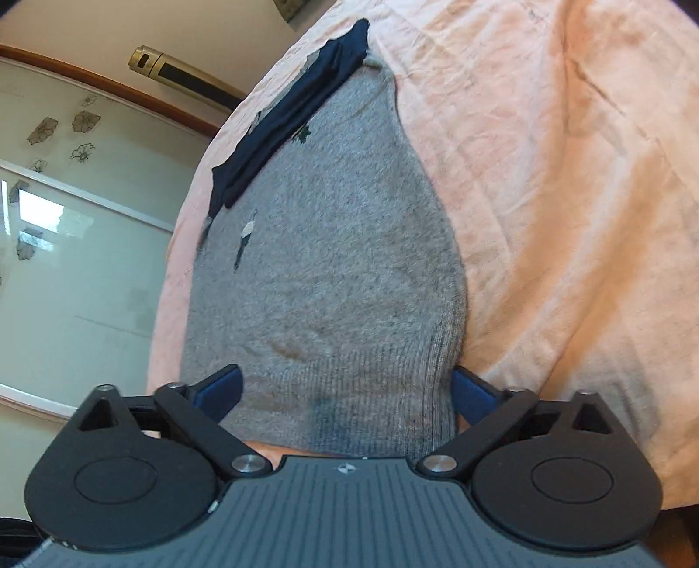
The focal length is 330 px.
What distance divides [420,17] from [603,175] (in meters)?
0.28

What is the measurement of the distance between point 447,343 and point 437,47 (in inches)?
9.70

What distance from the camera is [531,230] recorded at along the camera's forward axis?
0.13m

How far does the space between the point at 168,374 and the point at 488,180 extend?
567 millimetres

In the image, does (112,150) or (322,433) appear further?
(112,150)

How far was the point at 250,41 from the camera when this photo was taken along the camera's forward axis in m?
1.14

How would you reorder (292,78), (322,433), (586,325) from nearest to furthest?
(586,325), (322,433), (292,78)

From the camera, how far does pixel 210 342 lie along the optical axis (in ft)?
1.24

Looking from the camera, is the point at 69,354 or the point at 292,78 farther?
the point at 69,354

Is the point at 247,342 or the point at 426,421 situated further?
the point at 247,342

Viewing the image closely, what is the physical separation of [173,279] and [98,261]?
19.90 inches

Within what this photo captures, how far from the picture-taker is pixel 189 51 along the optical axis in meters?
1.08

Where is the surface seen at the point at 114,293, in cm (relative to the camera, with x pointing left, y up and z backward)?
(76.3, -0.1, -88.4)

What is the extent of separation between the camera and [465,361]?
0.14m

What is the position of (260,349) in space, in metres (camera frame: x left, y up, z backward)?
(0.073, -0.048, -0.270)

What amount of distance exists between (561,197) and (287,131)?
0.36 m

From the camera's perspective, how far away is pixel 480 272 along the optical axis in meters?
0.15

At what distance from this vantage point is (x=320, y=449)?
7.24 inches

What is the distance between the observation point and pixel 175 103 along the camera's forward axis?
1377 millimetres

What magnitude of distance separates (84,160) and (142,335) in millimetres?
828

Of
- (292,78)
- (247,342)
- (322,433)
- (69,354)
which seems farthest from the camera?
(69,354)

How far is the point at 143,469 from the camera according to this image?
47mm

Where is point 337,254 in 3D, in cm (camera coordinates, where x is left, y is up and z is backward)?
(0.5, 2.8, -23.2)
